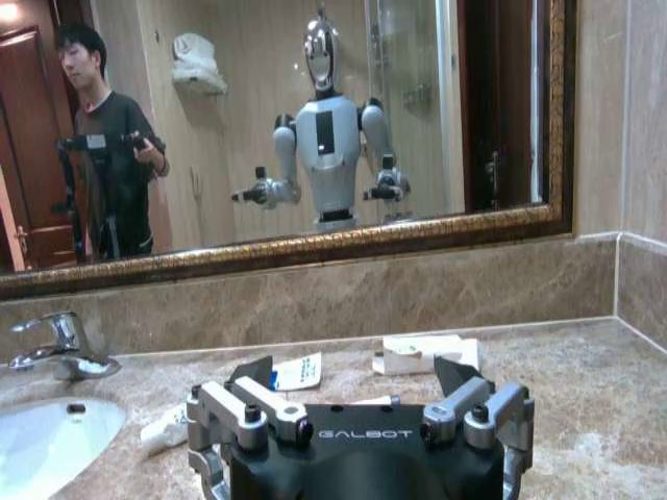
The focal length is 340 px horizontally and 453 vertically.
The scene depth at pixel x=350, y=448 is 12.1 cm.
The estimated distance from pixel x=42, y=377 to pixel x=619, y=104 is 127.2 cm.
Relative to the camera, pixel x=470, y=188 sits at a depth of 165.7 cm.
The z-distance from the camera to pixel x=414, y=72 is 264.3 cm.
